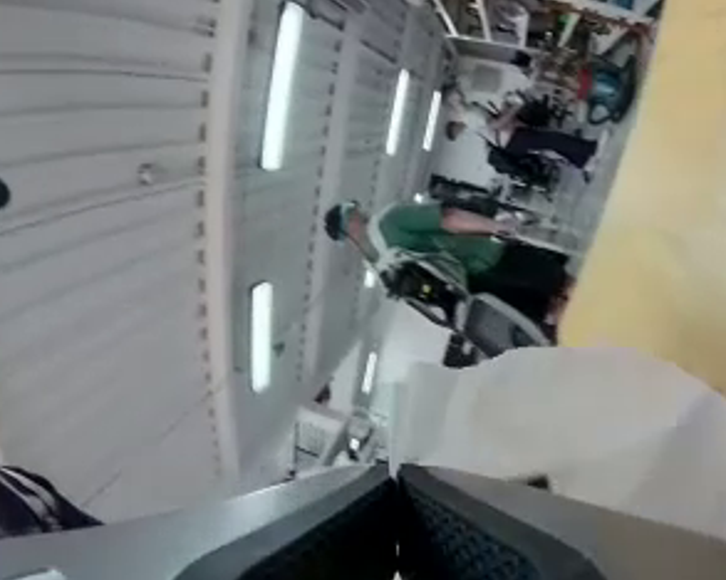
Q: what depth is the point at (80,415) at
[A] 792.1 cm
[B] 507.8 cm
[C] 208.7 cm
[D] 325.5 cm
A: C
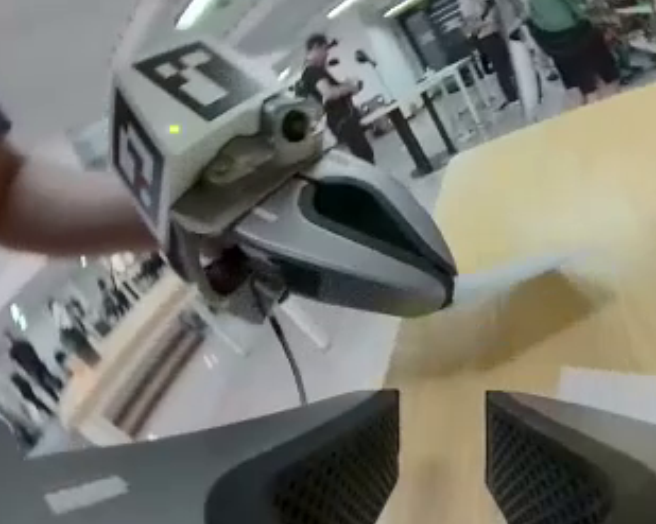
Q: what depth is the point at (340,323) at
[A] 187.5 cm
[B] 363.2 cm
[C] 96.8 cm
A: A
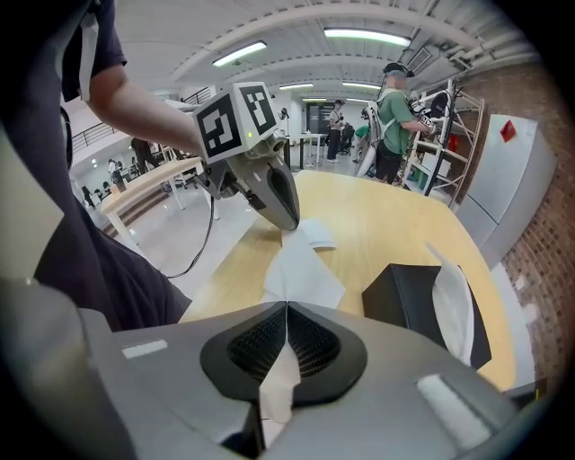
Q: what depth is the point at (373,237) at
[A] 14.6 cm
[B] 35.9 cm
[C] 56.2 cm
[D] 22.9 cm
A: D
